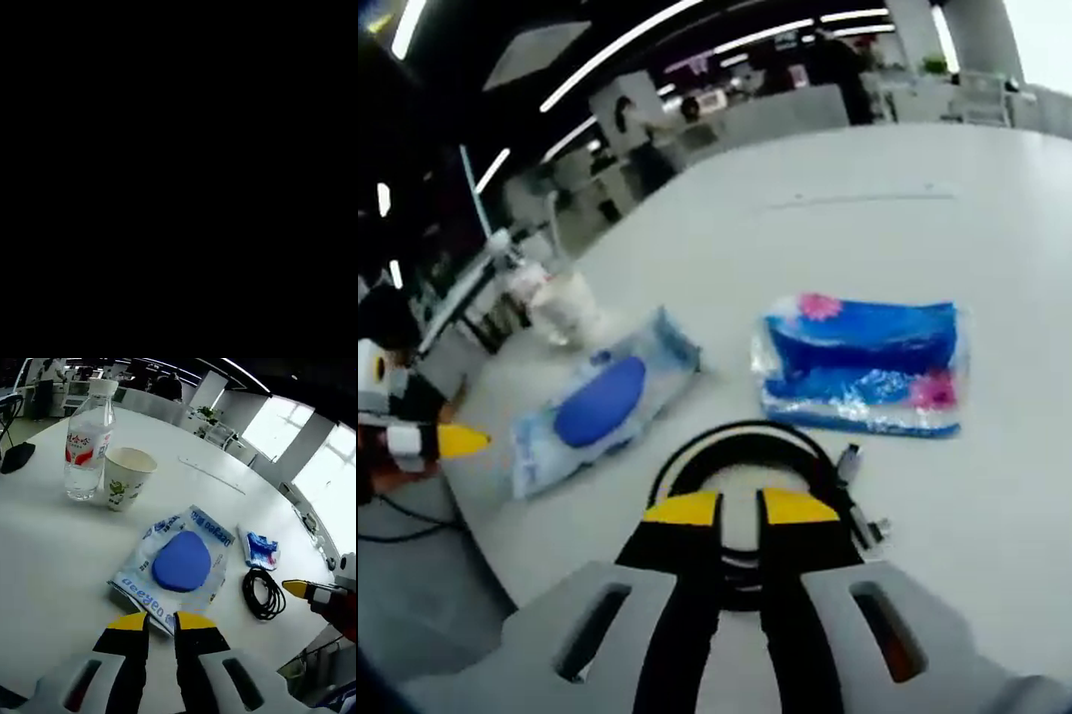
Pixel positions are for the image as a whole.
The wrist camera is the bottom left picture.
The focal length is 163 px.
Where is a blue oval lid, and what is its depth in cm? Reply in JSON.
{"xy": [180, 560], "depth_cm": 22.0}
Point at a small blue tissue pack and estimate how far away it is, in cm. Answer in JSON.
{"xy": [259, 549], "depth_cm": 32.7}
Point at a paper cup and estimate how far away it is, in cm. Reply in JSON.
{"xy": [126, 477], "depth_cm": 18.6}
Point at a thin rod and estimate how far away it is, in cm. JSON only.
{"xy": [211, 474], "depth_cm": 50.6}
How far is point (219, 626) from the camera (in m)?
0.193
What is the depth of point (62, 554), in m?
0.165
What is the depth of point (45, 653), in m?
0.098
